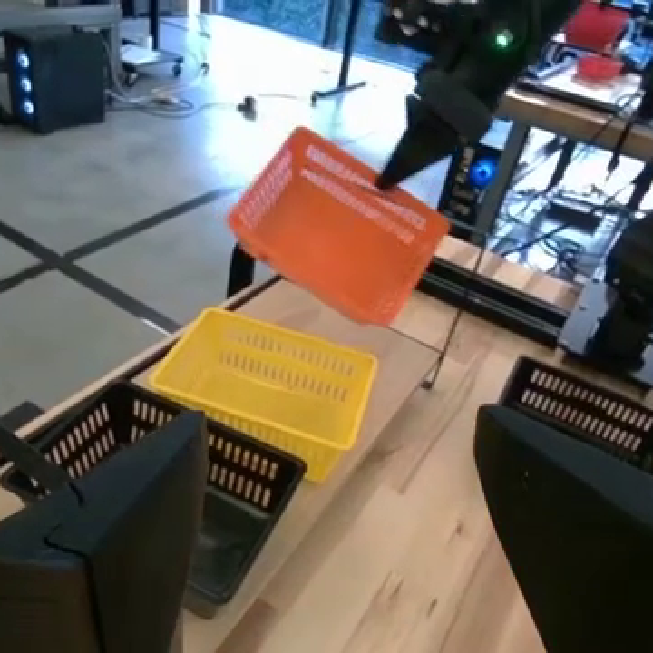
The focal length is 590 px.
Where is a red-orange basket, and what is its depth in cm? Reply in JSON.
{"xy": [334, 229], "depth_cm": 49.6}
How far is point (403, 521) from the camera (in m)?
0.482
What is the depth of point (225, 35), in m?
5.271
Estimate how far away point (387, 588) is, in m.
0.431
